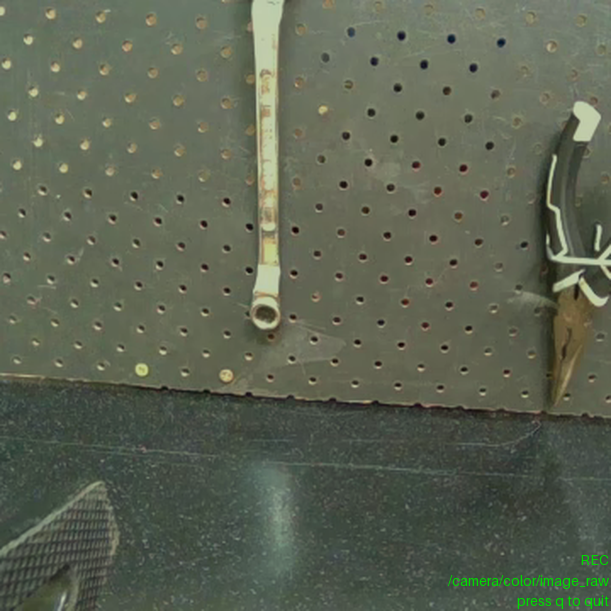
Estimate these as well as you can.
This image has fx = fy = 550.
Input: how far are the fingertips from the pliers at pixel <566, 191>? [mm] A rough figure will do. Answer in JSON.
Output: {"value_mm": 242}
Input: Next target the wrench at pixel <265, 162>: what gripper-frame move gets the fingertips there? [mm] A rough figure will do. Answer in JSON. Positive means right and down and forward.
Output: {"right_mm": -68, "down_mm": -12, "forward_mm": 224}
